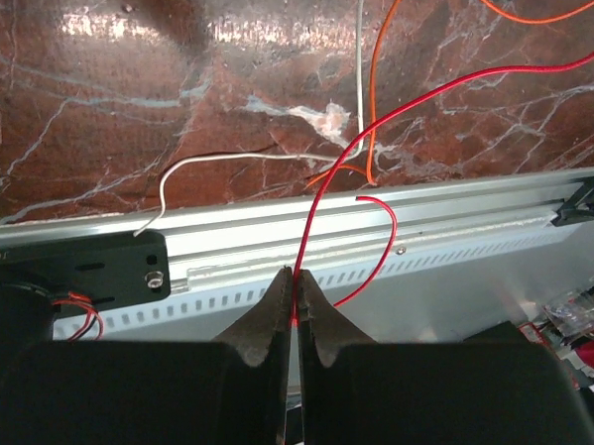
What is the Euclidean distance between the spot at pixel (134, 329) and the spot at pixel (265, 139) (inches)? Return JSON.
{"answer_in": 6.4}
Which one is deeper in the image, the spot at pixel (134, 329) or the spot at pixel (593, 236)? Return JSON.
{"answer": "spot at pixel (593, 236)"}
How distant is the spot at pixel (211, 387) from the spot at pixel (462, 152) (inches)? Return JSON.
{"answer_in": 11.5}
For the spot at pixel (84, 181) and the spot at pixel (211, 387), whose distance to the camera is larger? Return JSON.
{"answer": "spot at pixel (84, 181)"}
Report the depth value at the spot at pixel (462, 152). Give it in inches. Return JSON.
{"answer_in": 11.2}
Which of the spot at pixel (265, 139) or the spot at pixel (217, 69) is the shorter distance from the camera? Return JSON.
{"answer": "spot at pixel (217, 69)"}
